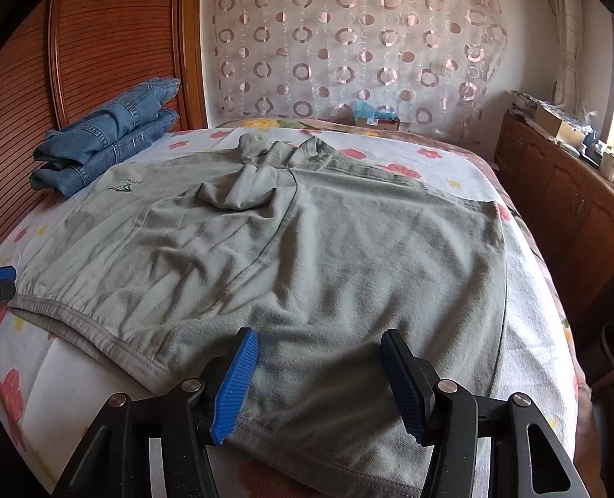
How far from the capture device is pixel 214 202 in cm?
20.9

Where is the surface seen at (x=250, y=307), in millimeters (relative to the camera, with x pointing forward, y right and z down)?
(130, -28, 28)

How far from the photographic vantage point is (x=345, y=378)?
104 mm

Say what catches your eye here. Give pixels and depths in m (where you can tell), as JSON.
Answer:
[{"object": "grey-green pants", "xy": [303, 249], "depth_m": 0.168}, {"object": "wooden cabinet", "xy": [582, 205]}, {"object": "wooden headboard", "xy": [104, 45]}]

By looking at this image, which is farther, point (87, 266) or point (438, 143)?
point (438, 143)

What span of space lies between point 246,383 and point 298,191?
164 millimetres

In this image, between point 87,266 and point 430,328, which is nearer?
point 430,328

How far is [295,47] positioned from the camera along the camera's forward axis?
161.0cm

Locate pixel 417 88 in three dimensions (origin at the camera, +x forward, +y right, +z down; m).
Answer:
(1.604, 0.772, -1.178)

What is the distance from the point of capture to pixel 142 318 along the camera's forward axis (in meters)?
0.12

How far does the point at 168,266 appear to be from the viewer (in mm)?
157

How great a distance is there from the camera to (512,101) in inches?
54.86

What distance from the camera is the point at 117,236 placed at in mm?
182

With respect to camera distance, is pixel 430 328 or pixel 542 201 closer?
pixel 430 328

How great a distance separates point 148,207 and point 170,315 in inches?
5.01

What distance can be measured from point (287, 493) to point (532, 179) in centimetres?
187.1

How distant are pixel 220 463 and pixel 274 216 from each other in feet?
0.52

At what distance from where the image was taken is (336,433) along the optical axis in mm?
84
